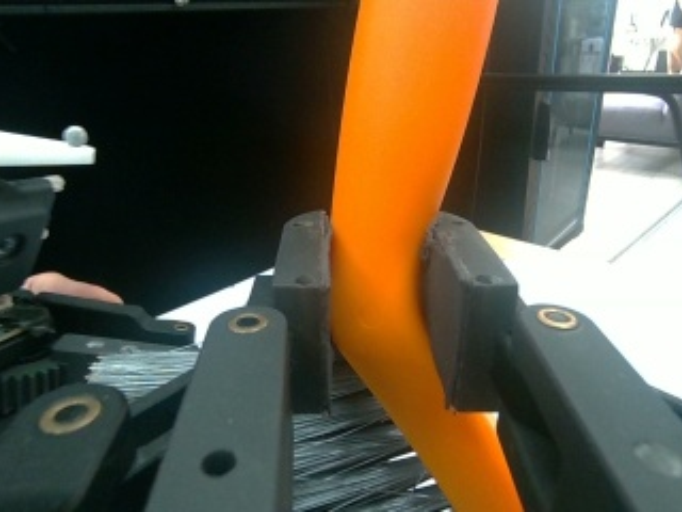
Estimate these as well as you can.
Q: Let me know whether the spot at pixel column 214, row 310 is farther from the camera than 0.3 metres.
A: yes
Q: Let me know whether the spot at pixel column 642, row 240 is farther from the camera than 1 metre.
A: yes
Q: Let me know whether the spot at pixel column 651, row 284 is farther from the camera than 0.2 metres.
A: yes
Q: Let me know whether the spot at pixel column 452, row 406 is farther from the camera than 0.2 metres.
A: no
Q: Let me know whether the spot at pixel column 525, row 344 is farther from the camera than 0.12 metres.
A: no
